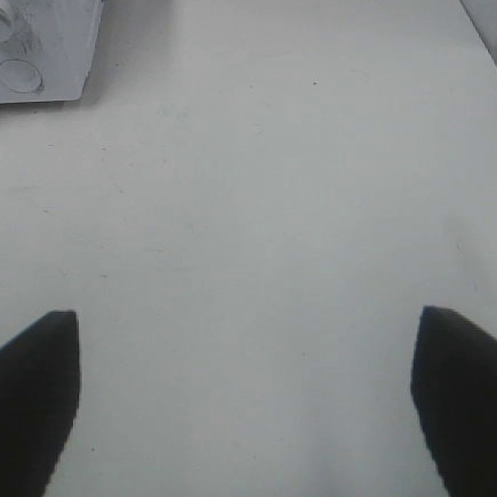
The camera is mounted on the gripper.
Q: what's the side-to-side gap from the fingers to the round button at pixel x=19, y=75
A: It's 18.5 centimeters left.
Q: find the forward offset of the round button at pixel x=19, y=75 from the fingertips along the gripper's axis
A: Roughly 40.0 centimeters ahead of the tips.
